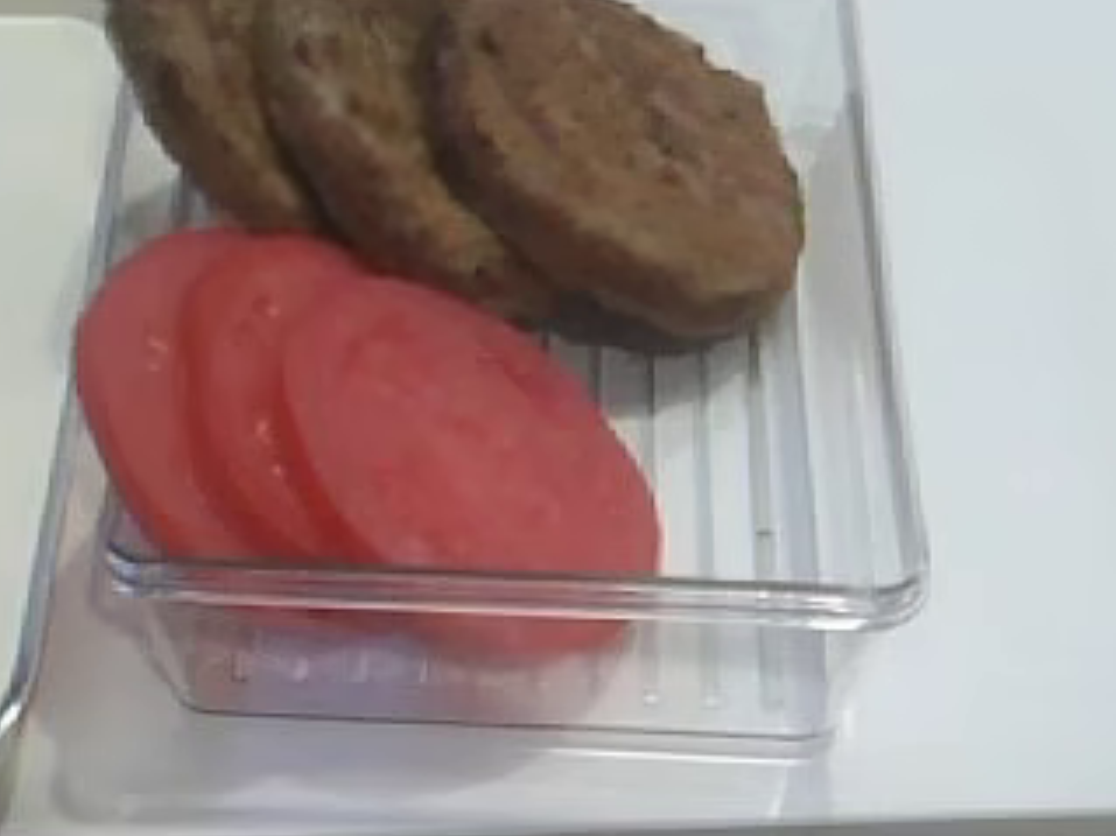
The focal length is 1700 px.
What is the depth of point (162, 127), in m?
0.35
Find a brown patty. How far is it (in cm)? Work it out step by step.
Location: (613, 155)
Edges: (438, 57), (795, 257)
Apparent span = sqrt((795 - 438)^2 + (257 - 57)^2) = 409 px
Physical span: about 8.3 cm
Distance from the camera = focal length * physical span / apparent span = 1700 * 8.3 / 409 = 34.5 cm
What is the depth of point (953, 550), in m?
0.34
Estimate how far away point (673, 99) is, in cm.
36.1
